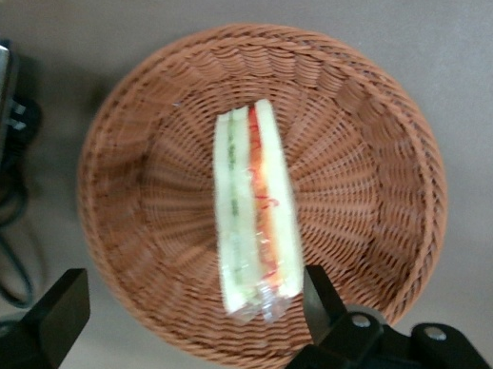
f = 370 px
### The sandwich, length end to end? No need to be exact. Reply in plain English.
The object referred to as the sandwich is roughly 0.15 meters long.

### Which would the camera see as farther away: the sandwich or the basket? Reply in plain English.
When the sandwich and the basket are compared by camera distance, the farther is the basket.

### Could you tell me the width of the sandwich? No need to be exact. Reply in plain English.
The breadth of the sandwich is about 0.05 meters.

